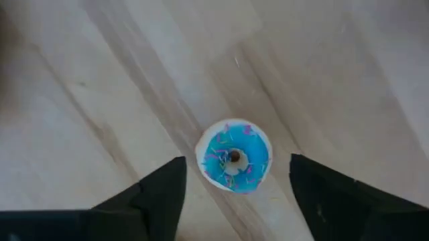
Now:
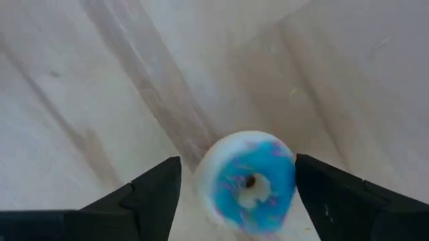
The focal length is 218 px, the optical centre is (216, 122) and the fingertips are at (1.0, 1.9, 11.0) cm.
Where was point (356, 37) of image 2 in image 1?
[298, 52]
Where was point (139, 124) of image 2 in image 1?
[143, 120]
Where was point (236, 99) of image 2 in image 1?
[214, 99]
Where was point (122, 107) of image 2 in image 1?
[130, 107]
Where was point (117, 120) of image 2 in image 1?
[127, 117]
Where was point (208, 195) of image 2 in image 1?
[201, 164]
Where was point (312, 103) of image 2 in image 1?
[269, 101]
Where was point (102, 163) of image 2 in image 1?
[116, 149]
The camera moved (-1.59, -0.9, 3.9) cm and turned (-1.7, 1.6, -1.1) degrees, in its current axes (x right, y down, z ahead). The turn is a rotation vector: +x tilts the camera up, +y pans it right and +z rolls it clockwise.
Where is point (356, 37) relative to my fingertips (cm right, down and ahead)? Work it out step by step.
Match in image 1: (298, 52)
Lens distortion: small
Corrected for the turn = (298, 52) rotated by (1.7, -1.6, 1.1) degrees = (293, 47)
Parallax in x = 293 - 356 = -63 px
Pixels from centre = 293 - 216 = 77 px
Depth = (focal length * move right - pixels from centre * move ahead) / parallax = (218 * (-1.59) - 77 * 3.9) / (-63) = (-346.62 - 300.3) / (-63) = -646.92 / (-63) = 10.3 cm
Right of the camera = (x - centre x) * depth / focal length = (356 - 216) * 10.3 / 218 = 6.6 cm
Down from the camera = (y - centre y) * depth / focal length = (37 - 122) * 10.3 / 218 = -4.0 cm
Offset = (right, down, depth) - fingertips = (6.6, -4.0, 10.3) - (1.0, 1.9, 11.0) = (5.6, -5.9, -0.7) cm
Between the fingers? no
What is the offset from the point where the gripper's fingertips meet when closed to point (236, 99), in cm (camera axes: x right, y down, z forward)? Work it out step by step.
Match in image 1: (214, 99)
Lens distortion: small
Corrected for the turn = (214, 99) rotated by (1.7, -1.6, 1.1) degrees = (208, 92)
Parallax in x = 208 - 236 = -28 px
Pixels from centre = 208 - 216 = -8 px
Depth = (focal length * move right - pixels from centre * move ahead) / parallax = (218 * (-1.59) - (-8) * 3.9) / (-28) = (-346.62 - (-31.2)) / (-28) = -315.42 / (-28) = 11.3 cm
Right of the camera = (x - centre x) * depth / focal length = (236 - 216) * 11.3 / 218 = 1.0 cm
Down from the camera = (y - centre y) * depth / focal length = (99 - 122) * 11.3 / 218 = -1.2 cm
Offset = (right, down, depth) - fingertips = (1.0, -1.2, 11.3) - (1.0, 1.9, 11.0) = (0.0, -3.1, 0.3) cm
Between the fingers? no
